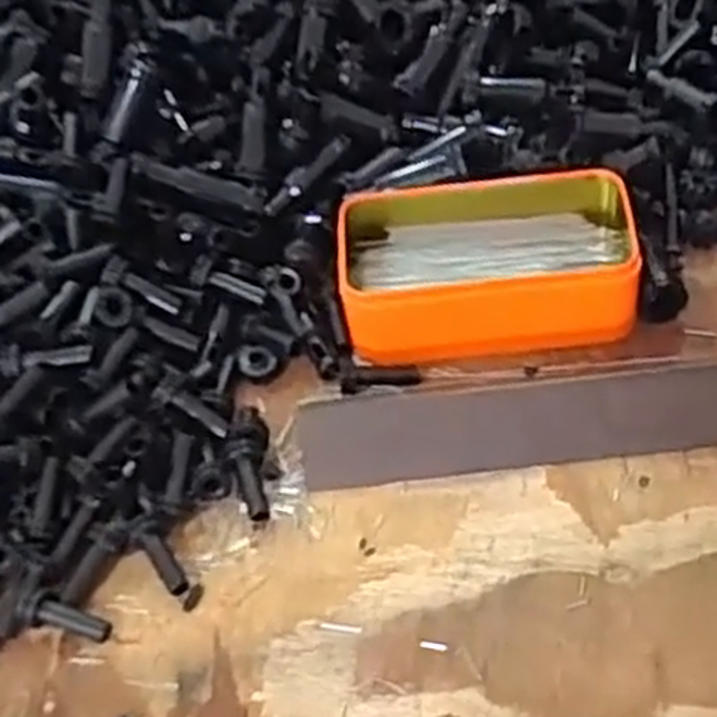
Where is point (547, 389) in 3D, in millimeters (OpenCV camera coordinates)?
(95, 16, 539)

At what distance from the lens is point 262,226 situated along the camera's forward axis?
576 mm

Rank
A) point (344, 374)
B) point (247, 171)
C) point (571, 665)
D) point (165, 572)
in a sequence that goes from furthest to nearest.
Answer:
1. point (247, 171)
2. point (344, 374)
3. point (165, 572)
4. point (571, 665)

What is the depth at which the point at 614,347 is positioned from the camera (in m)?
0.540

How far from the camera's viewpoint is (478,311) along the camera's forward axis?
544 millimetres

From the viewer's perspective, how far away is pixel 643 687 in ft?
1.375

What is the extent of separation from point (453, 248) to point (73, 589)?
25.3 centimetres

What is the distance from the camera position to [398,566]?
1.555ft

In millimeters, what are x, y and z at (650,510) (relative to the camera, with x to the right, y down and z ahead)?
(131, 68, 473)

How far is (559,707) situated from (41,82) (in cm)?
42.4

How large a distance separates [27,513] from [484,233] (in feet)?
0.865

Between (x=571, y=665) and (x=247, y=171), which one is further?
(x=247, y=171)

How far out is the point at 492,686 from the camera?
1.415 feet

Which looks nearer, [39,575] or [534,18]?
[39,575]

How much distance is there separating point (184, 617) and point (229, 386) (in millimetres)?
126

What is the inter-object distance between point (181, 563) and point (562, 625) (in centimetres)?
17.1

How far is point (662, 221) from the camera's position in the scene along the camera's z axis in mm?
575

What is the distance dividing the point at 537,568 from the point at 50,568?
8.44 inches

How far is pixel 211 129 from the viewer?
2.036 ft

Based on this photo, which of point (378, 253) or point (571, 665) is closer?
point (571, 665)

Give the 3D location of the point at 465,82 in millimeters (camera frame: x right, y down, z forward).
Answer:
(59, -144, 606)

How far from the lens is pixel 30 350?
52.5 centimetres

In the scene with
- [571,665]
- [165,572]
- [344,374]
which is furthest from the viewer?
[344,374]
